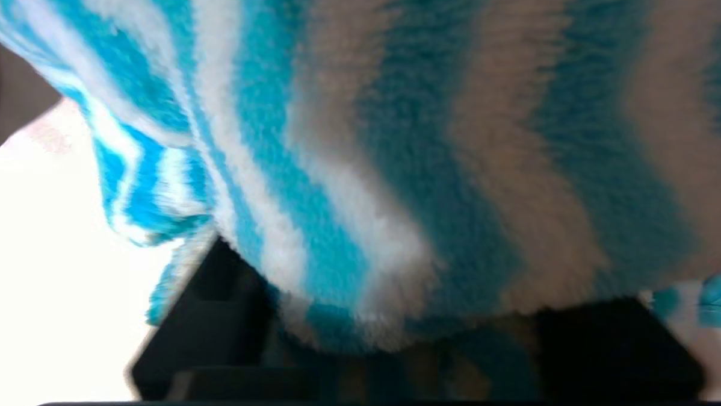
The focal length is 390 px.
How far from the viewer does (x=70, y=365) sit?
6.08 inches

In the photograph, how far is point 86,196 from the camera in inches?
5.61

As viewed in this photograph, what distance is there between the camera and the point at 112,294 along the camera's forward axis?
148 mm

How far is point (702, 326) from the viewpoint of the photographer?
139 mm

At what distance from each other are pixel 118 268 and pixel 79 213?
0.025 meters

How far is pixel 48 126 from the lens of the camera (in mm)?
139

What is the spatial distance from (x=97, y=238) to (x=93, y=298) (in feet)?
0.080

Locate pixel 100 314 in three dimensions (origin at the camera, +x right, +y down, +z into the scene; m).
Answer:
(-0.101, 0.043, 0.150)

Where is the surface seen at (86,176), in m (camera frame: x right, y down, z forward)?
(-0.100, -0.010, 0.141)

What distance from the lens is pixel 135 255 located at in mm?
146

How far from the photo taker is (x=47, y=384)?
15.6 cm

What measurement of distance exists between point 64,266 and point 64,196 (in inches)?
1.07

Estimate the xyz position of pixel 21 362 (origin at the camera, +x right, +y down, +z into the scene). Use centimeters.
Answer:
(-13.6, 6.4, 15.5)

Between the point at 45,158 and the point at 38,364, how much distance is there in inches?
3.28

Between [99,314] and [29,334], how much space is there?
0.031 m

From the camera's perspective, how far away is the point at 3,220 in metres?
0.146

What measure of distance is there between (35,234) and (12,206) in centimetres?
1.3

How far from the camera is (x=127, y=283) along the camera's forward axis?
14.7 centimetres
